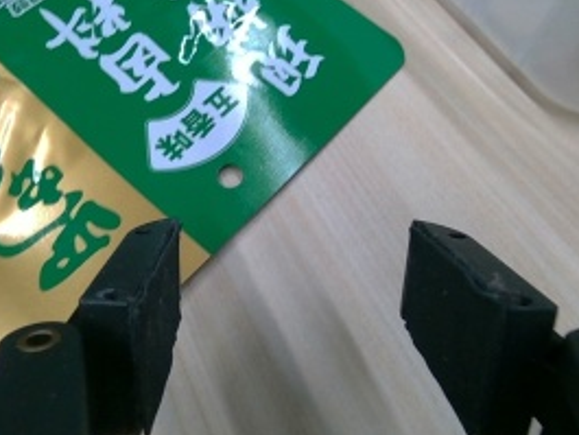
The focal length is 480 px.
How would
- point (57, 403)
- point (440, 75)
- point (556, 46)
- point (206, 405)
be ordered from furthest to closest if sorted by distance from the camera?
point (440, 75), point (556, 46), point (206, 405), point (57, 403)

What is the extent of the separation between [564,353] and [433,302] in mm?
25

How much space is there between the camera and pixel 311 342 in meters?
0.130

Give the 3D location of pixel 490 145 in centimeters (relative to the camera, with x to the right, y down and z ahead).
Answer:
(6.5, -2.3, 16.0)

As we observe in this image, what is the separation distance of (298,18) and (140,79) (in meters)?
0.060

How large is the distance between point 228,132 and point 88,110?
0.044 meters

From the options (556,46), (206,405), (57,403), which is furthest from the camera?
(556,46)

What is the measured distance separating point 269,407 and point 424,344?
0.049 m

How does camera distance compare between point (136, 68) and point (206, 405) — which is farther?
point (136, 68)

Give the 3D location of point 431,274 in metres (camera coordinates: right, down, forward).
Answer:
(0.026, 0.011, 0.091)

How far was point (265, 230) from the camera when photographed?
0.142m

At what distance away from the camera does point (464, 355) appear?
0.081m

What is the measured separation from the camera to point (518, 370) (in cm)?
7.3

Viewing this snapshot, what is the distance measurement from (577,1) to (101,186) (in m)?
0.139

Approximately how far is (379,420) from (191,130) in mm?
98

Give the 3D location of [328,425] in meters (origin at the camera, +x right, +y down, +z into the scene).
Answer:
(0.010, 0.053, 0.122)

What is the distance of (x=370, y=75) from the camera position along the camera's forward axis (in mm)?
166

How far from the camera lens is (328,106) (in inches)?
6.23

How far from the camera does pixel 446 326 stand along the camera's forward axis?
86 mm

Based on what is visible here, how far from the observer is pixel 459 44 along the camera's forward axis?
177mm

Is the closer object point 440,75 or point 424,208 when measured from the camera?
point 424,208

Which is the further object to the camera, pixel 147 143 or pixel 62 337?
pixel 147 143

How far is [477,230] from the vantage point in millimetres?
148
